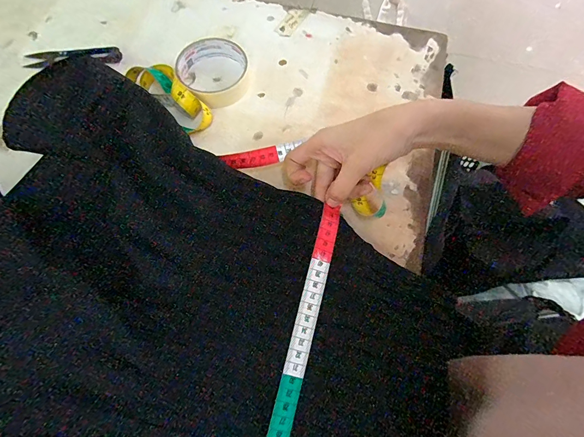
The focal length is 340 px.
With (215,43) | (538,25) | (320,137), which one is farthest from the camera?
(538,25)

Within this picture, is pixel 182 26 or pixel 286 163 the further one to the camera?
pixel 182 26

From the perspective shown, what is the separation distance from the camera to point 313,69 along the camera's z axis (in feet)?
1.339

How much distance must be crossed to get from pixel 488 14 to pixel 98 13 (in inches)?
67.31

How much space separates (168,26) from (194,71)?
8.4cm

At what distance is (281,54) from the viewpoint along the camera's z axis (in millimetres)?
416

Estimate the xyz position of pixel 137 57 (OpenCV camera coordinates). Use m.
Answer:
(-0.192, -0.200, 0.417)

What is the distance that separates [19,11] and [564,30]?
1921 mm

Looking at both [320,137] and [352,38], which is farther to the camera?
[352,38]

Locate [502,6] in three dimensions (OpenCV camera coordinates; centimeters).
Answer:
(92.6, -93.5, 147.9)

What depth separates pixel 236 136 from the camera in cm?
37.7

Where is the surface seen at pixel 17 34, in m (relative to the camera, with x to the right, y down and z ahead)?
(-0.348, -0.233, 0.426)

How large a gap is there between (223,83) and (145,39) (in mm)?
124

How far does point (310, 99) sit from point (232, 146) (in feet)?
0.355

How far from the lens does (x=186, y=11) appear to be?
0.441 m

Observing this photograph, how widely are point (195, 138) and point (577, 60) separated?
1.831 meters

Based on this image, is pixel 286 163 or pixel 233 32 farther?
pixel 233 32

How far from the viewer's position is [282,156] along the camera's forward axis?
0.352 metres

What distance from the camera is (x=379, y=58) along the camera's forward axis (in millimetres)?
417

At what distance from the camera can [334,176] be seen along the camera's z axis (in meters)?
0.327

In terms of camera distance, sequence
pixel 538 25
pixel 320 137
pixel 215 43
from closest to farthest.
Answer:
pixel 320 137
pixel 215 43
pixel 538 25

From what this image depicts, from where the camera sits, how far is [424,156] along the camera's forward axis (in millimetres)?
364

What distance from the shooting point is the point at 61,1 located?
0.445 m
